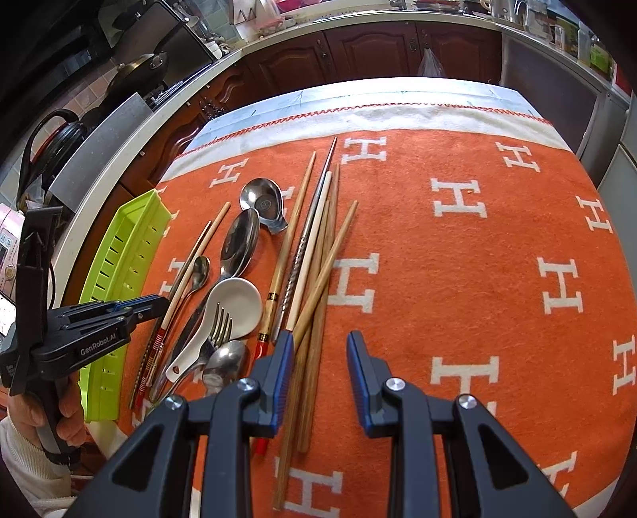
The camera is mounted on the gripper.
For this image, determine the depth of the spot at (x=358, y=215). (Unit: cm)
19.0 cm.
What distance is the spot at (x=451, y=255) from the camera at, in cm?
15.4 cm.
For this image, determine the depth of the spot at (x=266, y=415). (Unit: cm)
6.6 cm.
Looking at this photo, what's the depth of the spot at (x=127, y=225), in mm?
299 mm.
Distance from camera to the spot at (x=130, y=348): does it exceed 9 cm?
Yes.
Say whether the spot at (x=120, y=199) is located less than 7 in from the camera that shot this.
No.
